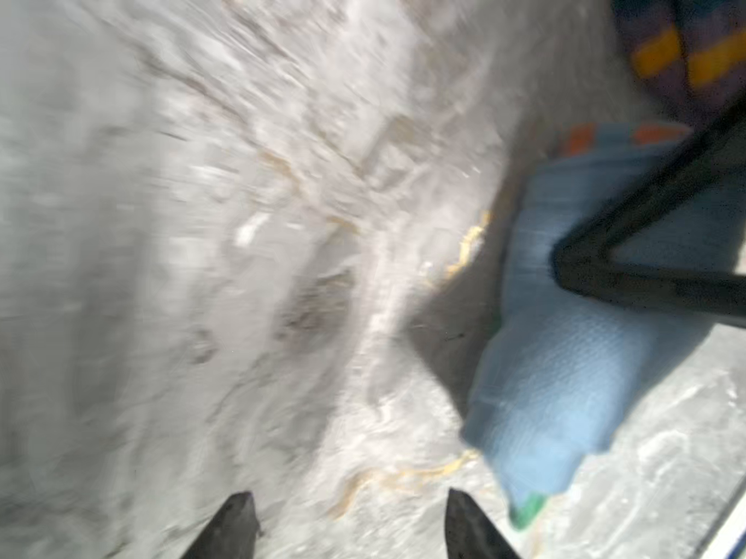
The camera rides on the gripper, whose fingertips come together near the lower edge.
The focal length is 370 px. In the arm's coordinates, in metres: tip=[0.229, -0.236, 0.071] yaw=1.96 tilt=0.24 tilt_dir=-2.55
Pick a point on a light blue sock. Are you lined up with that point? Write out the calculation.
Light blue sock: pixel (563, 386)
Going straight down, the gripper lands at: (356, 395)
Gap right in the picture: about 0.060 m
Gap up in the picture: about 0.026 m
Picture right, in the arm's axes = (cos(yaw), sin(yaw)) = (cos(1.96), sin(1.96)) = (-0.379, 0.925)
Picture up, in the arm's axes = (-sin(yaw), cos(yaw)) = (-0.925, -0.379)
Move = gap right * picture right + gap up * picture up = 0.060 * (-0.379, 0.925) + 0.026 * (-0.925, -0.379) = (-0.047, 0.046) m
New position = tip + move = (0.229, -0.236) + (-0.047, 0.046) = (0.182, -0.190) m
Distance to move = sqrt((-0.047)^2 + 0.046^2) = 0.066 m
Lined up (within 0.02 m)? 0.066 >= 0.02, so no
